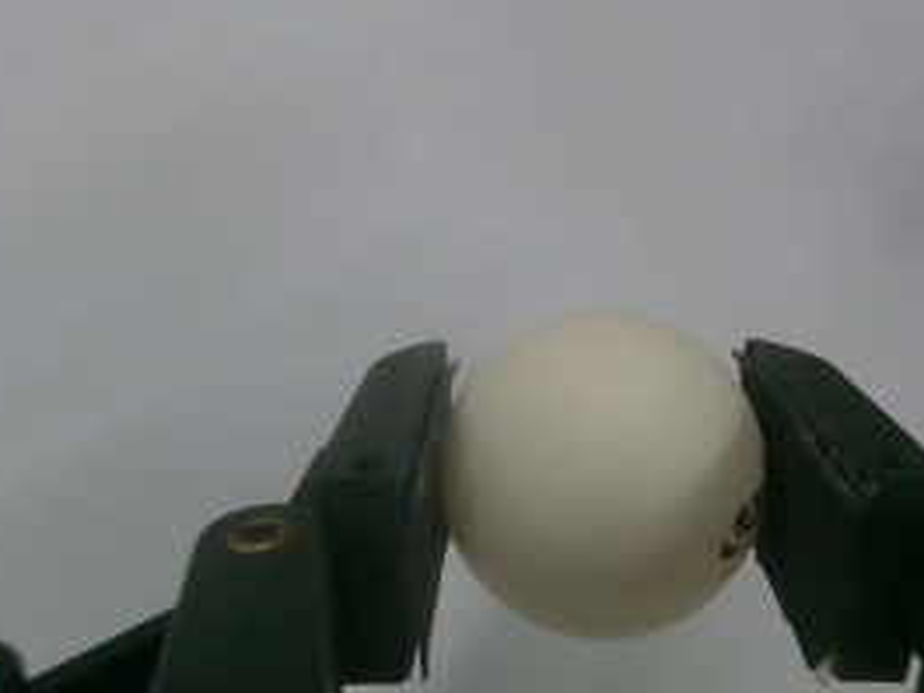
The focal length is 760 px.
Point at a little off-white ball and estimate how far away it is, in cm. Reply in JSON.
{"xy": [603, 470], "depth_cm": 7.2}
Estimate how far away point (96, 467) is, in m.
0.168
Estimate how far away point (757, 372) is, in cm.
8.5
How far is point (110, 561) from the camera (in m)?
0.160
